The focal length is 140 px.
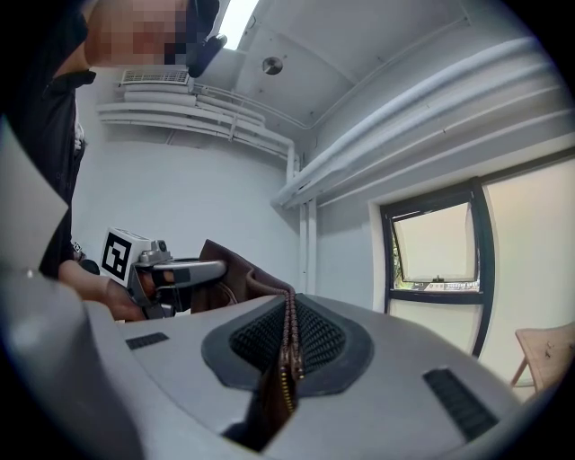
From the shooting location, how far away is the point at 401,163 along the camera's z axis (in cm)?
89.2

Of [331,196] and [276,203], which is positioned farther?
[276,203]

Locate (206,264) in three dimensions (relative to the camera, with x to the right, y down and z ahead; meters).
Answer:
(-0.124, 0.053, 0.179)

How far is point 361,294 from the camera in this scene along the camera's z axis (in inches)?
44.27

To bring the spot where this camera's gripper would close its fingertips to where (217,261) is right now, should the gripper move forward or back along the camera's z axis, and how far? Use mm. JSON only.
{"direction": "forward", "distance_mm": 83}

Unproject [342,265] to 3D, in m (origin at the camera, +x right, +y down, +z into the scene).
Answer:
(0.571, 0.399, 1.386)

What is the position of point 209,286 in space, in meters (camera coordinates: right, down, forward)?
(-0.126, 0.091, 0.186)

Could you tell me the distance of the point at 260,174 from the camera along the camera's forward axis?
195.7 cm

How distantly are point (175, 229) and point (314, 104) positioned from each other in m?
2.502

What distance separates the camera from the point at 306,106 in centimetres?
159.7

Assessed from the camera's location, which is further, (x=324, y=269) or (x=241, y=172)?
(x=241, y=172)

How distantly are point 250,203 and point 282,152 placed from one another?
0.880 meters

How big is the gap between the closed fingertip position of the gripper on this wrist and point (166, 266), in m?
0.170

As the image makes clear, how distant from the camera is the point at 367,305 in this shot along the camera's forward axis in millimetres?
1040

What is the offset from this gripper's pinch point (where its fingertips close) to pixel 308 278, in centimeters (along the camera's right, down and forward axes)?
(22.7, 52.8, 142.4)

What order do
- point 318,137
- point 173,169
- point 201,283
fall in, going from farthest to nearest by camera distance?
point 318,137, point 173,169, point 201,283

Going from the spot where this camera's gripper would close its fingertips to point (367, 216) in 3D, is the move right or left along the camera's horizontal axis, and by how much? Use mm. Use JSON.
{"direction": "right", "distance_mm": 738}

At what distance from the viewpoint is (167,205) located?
1294 mm

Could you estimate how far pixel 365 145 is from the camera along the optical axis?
2.745ft

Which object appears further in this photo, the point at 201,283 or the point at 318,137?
the point at 318,137

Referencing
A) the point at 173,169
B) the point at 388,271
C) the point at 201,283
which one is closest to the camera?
the point at 201,283

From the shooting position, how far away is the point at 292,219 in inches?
82.64

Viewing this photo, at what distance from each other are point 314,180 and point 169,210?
172.8 centimetres

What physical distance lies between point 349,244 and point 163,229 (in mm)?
2106

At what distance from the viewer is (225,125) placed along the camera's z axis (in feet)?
4.686

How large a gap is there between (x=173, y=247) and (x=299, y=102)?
2.534 metres

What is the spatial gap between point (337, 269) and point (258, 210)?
4.186ft
